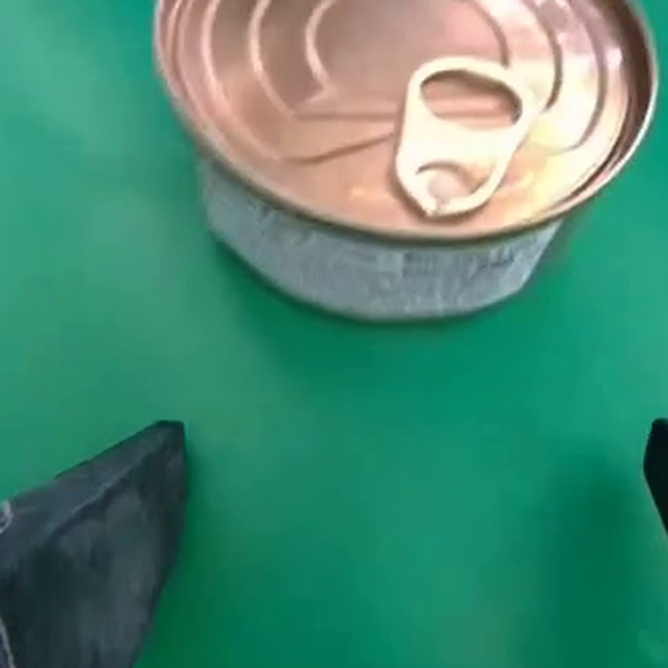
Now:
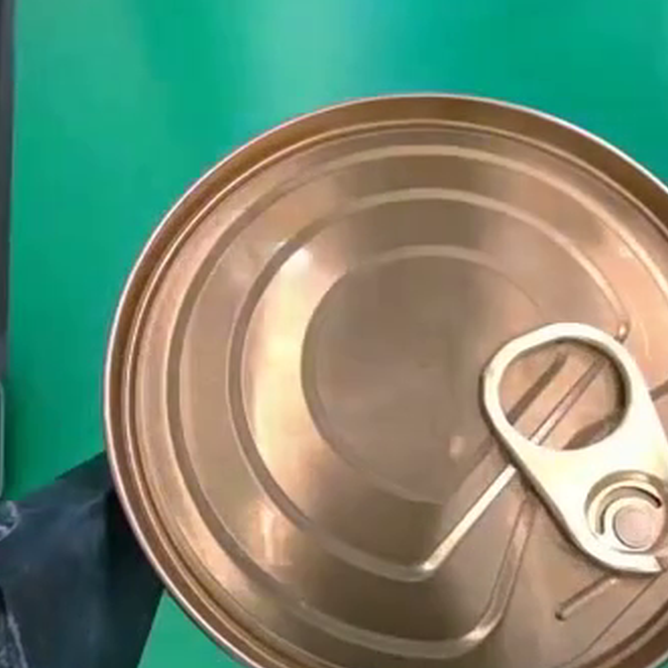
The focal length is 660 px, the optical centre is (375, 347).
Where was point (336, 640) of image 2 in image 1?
moved
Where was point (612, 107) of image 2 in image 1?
out of view
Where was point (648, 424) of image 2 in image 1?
moved
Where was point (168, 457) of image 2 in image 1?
moved
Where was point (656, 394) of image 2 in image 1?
moved
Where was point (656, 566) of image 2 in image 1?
moved
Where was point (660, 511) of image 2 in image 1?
moved
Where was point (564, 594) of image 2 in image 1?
moved
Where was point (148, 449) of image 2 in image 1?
moved
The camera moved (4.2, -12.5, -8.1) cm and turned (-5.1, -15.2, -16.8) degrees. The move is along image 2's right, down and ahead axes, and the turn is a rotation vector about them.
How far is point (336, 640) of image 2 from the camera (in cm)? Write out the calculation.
Match in image 1: it moved, so can't triangulate
Depth by eye ~ 7.5 cm
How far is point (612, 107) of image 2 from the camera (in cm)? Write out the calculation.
Match in image 1: out of view, so can't triangulate
Depth by eye ~ 26.3 cm
